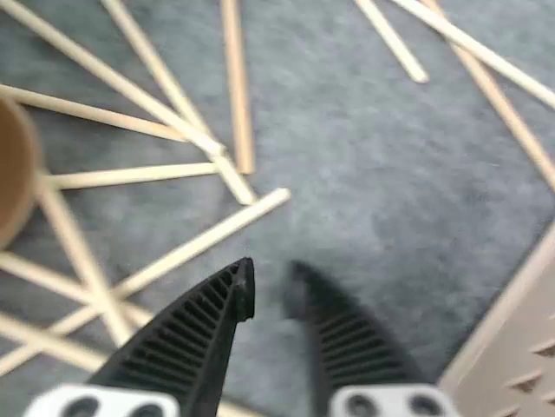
Input: How far back from the lens is the chopstick at x=200, y=239?
A. 5.0 in B. 3.4 in C. 7.4 in D. 2.4 in
Output: C
Input: The spot at x=57, y=196 is less than 10 in from camera, true?
A. Yes B. No
Output: A
Input: Could you estimate how far the spot at x=212, y=142 is from the camera?
A. 16.9 in B. 7.8 in C. 1.7 in D. 3.6 in
Output: B
Input: distance from camera to the spot at x=458, y=183?
A. 17.0 in B. 8.3 in C. 34.6 in D. 70.4 in
Output: B
Input: How far off is the spot at x=430, y=159 from the chopstick at x=200, y=239?
A. 13.6 in B. 3.1 in C. 5.1 in D. 8.3 in
Output: C
Input: How much distance lies between the spot at x=57, y=196 and the spot at x=167, y=346, point to point?
A. 2.7 in B. 4.8 in
Output: B
Input: What's the distance from my viewpoint to the spot at x=430, y=159?
A. 15.7 in B. 8.4 in
Output: B
Input: What's the straight distance from the spot at x=458, y=183 over to the spot at x=443, y=82?
A. 4.1 in B. 2.4 in
Output: B
